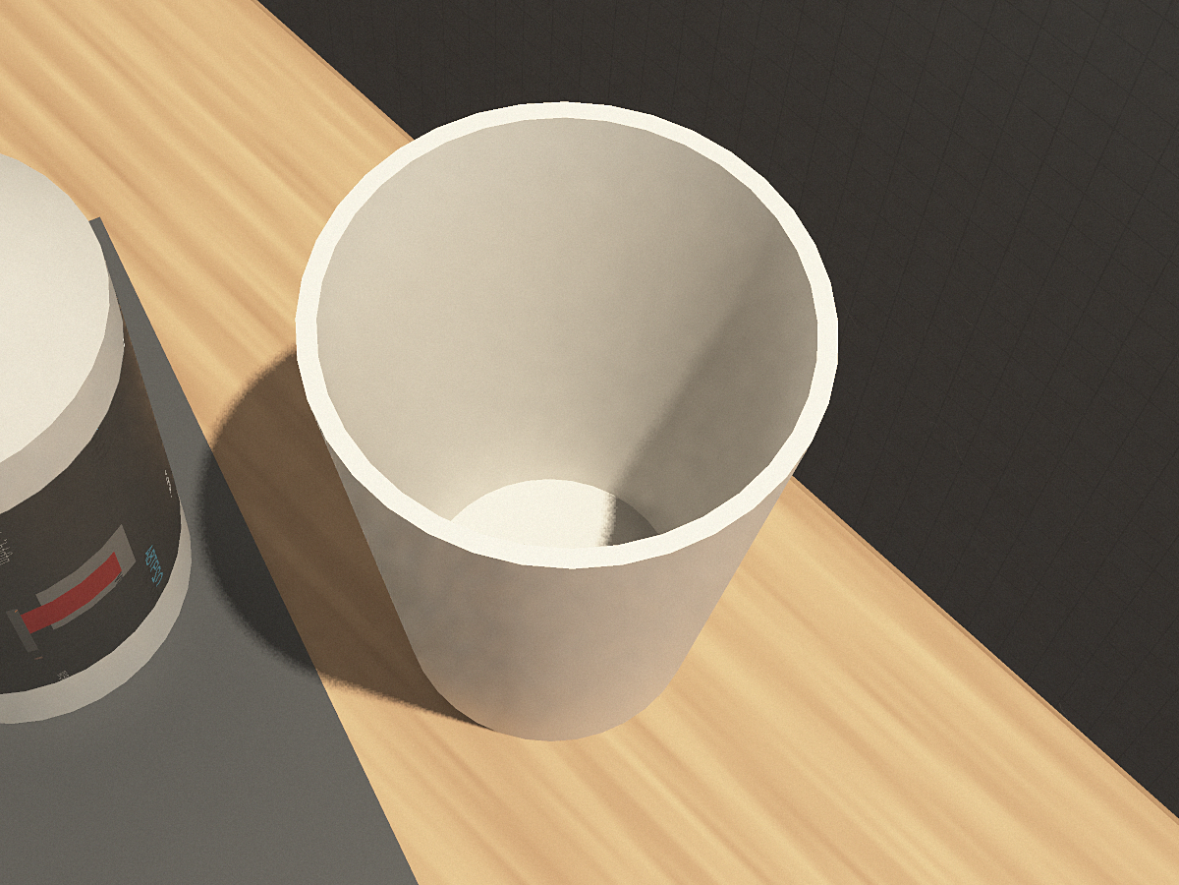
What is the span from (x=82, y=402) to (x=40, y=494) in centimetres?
1.6

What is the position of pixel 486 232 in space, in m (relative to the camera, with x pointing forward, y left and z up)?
(0.323, 0.017, 0.034)

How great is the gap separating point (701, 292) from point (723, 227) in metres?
0.017

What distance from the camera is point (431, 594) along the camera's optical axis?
0.989ft

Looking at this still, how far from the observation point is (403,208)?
306 mm

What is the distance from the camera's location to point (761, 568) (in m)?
0.385

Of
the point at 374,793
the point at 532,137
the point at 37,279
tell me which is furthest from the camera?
the point at 374,793

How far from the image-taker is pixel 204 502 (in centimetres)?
38.6

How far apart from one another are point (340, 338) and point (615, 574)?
0.060m

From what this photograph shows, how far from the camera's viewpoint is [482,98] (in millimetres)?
779

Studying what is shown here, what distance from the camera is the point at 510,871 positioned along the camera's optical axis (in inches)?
13.98

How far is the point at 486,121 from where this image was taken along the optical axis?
0.998ft

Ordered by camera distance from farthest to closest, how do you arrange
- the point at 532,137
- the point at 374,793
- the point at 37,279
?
1. the point at 374,793
2. the point at 532,137
3. the point at 37,279

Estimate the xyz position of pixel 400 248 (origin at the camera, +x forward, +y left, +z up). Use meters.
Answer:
(0.312, 0.030, 0.030)

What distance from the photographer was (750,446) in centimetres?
32.7

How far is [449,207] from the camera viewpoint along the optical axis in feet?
1.031

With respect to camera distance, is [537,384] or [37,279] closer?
[37,279]

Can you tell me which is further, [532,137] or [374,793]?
[374,793]

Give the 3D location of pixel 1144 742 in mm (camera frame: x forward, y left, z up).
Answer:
(711, -198, -107)

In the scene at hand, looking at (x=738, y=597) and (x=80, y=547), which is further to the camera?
(x=738, y=597)

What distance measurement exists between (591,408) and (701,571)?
8.2 centimetres

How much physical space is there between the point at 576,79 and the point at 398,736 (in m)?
0.394

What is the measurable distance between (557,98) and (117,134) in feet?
1.067
